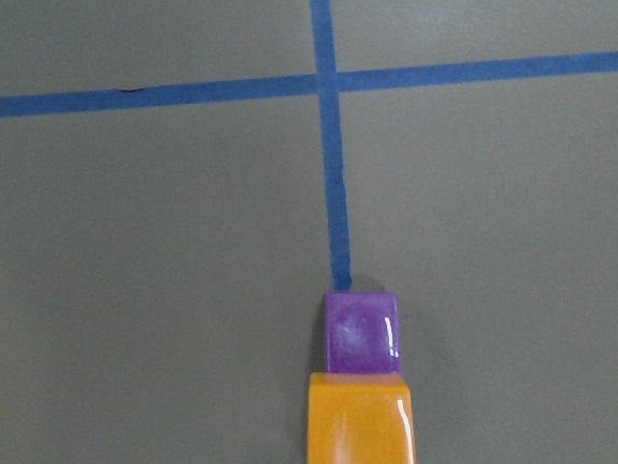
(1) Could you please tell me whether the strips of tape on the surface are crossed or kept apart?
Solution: Crossed
(2) The spot at (392, 311) closer than the orange block @ (361, 434)? Reply YES or NO.
Solution: NO
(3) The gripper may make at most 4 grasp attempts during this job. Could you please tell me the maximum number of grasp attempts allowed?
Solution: 4 attempts
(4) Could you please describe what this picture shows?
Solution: An orange block and a purple block sit next to each other at the bottom of a grey surface marked with crossing strips of blue tape.
